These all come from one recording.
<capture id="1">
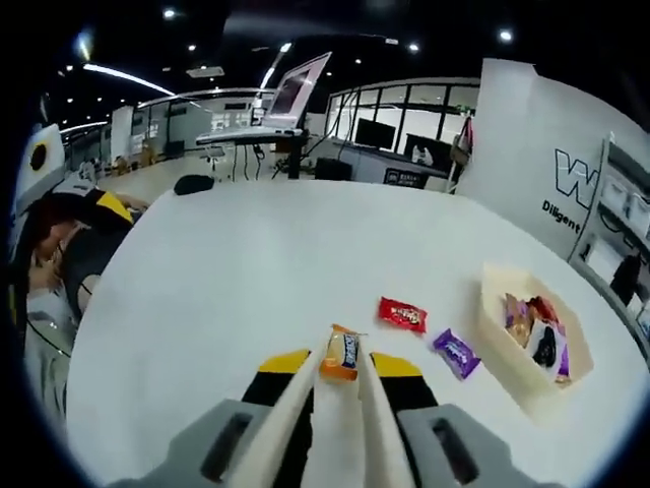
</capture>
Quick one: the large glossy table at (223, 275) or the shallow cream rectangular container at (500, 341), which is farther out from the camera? the large glossy table
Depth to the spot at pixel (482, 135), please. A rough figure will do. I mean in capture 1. 1.7m
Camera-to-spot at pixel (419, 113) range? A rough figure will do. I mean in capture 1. 3.0m
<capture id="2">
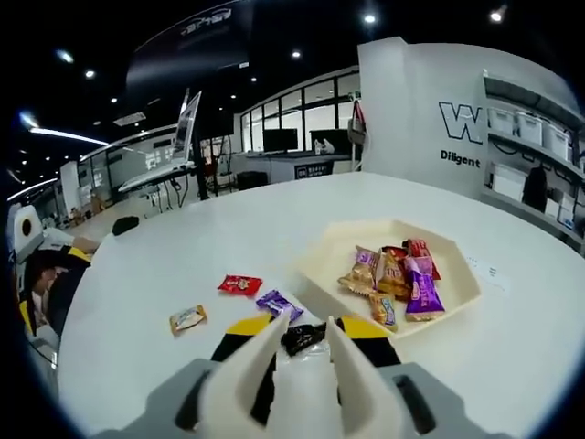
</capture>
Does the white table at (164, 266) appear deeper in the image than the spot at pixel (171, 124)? no
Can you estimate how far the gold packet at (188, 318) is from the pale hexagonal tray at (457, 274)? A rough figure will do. 0.3m
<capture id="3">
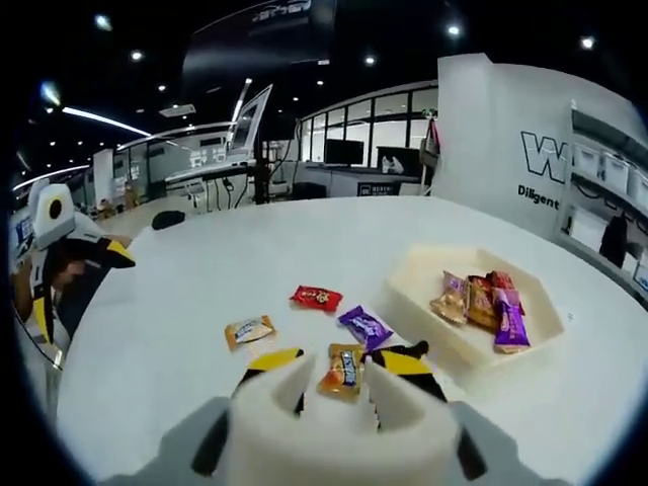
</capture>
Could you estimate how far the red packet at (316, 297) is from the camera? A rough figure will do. 0.2m
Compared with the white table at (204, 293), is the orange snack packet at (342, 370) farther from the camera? no
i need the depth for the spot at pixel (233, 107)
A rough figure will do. 3.9m
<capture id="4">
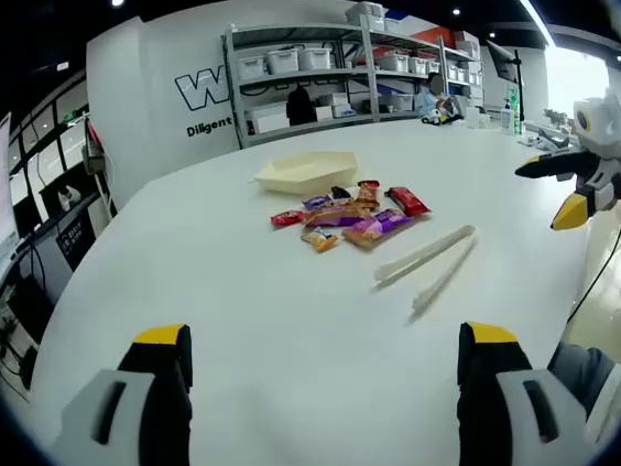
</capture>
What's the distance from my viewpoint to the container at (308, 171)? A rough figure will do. 0.5m
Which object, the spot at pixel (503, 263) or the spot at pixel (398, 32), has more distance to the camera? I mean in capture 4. the spot at pixel (398, 32)
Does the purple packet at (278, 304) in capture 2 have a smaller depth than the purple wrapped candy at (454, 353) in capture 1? no
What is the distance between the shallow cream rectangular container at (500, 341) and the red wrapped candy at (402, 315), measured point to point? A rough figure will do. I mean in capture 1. 0.1m
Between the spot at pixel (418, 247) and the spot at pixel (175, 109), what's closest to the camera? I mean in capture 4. the spot at pixel (418, 247)
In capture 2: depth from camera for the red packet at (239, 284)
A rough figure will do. 0.2m
